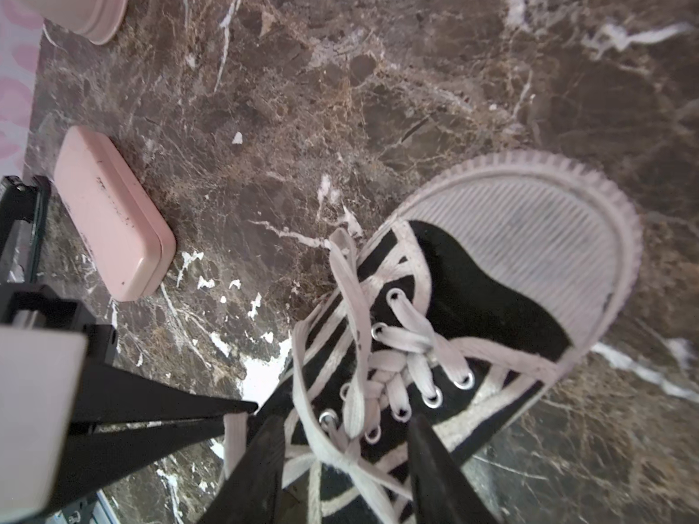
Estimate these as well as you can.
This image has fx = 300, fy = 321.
**Where, left or right, would the shoe be in a left-right mirrored copy of the picture?**
Left

**Is less or more of the shoe found on the photo's right half than on its left half?**
More

**If someone accidentally deleted half the image and the pink case at (x=122, y=227) vanished, which half went, right or left?**
Left

